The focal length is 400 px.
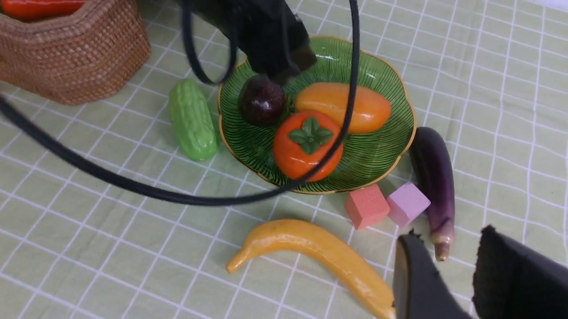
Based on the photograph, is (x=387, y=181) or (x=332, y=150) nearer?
(x=332, y=150)

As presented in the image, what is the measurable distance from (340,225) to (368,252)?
4.4cm

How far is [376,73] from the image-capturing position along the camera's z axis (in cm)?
55.8

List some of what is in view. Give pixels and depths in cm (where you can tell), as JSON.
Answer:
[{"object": "red-orange pepper", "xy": [39, 6]}, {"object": "yellow banana", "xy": [319, 252], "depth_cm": 42.7}, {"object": "purple eggplant", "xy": [432, 177], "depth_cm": 47.6}]

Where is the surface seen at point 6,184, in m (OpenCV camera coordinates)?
(-0.338, 0.022, 0.477)

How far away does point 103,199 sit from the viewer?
47.4cm

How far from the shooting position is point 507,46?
645 millimetres

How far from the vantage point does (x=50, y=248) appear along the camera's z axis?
0.441 m

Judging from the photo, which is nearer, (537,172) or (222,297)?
(222,297)

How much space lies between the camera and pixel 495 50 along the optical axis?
0.639 metres

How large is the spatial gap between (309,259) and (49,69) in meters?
0.372

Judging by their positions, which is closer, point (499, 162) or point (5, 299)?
point (5, 299)

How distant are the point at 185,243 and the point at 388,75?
1.125 feet

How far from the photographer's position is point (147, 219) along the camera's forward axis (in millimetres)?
464

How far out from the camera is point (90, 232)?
45.3 centimetres

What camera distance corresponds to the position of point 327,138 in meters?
0.458

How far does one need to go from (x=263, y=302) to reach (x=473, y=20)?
0.565 m

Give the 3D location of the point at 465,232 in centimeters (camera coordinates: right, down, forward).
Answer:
(20.5, 7.9, 47.8)
